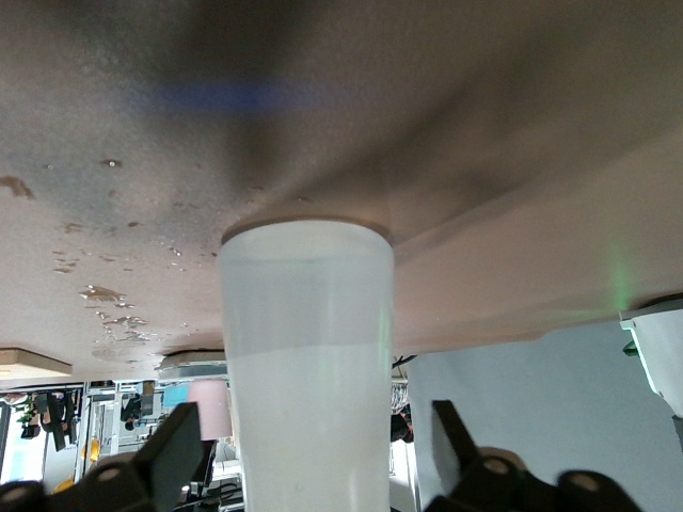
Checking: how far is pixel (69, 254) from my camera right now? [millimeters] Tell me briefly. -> The z-distance from the camera to pixel (69, 254) is 159 millimeters.
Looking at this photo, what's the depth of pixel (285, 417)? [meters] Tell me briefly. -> Measured from the camera, pixel (285, 417) is 0.139 meters away.
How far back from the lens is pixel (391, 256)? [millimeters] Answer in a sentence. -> From where the picture was taken, pixel (391, 256) is about 169 millimeters away.
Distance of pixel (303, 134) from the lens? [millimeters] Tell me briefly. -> The range from the camera to pixel (303, 134) is 92 millimeters.
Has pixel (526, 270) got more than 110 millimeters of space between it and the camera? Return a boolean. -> True
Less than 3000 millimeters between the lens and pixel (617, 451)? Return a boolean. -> True
